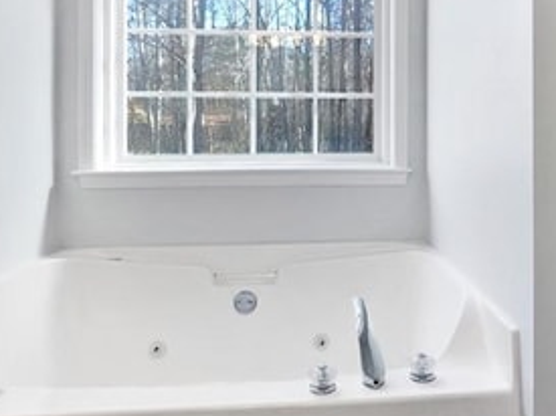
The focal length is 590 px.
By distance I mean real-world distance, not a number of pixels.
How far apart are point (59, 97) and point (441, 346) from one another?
1.60 metres

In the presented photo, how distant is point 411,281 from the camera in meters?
2.12

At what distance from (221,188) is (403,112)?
754mm

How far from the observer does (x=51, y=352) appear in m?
2.14

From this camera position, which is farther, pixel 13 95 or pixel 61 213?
pixel 61 213

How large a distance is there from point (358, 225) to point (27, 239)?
3.72 ft

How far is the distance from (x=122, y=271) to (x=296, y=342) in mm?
648

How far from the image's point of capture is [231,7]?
2.39 m

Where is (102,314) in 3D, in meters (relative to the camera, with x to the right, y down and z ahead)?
(-0.57, 0.34, 2.21)

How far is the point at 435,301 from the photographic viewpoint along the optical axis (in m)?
1.91

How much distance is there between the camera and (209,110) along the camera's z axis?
245 cm

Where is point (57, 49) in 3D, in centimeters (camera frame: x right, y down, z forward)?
(-79, -60, 228)

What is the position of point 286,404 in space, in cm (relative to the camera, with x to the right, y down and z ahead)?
(3, 40, 132)

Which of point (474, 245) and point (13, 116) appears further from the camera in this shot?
point (13, 116)

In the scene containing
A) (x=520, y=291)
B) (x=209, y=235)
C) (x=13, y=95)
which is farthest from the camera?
(x=209, y=235)

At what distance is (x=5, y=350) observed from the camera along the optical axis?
1919 millimetres

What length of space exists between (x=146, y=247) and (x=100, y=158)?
15.4 inches

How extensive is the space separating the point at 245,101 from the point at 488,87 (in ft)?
3.90

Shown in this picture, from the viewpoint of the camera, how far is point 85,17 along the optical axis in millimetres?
2257

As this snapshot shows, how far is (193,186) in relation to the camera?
230cm

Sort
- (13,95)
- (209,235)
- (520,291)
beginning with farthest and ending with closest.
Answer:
(209,235), (13,95), (520,291)

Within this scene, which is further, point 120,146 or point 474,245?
point 120,146

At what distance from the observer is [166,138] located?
2476 millimetres
